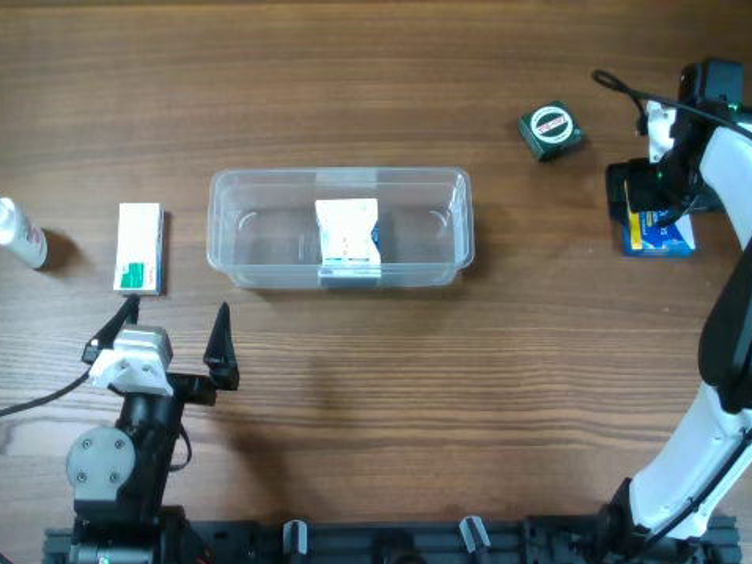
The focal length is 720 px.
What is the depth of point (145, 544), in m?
0.629
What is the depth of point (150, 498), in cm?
65.7
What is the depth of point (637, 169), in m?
0.852
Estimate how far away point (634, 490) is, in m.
0.689
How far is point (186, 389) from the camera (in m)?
0.682
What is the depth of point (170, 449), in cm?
68.6
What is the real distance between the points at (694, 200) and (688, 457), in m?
0.356
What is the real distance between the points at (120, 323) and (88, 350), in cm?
4.3
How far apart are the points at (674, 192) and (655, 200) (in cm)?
4.3
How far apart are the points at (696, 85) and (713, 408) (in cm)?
37.3
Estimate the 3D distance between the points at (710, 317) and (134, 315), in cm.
54.9
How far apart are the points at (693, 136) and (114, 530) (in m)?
0.647
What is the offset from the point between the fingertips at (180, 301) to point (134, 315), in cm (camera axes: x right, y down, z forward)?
-5.0, 1.5, 0.6
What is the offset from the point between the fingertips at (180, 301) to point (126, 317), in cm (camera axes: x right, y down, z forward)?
-5.2, 1.6, -1.2
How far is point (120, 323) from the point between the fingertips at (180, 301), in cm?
6.3
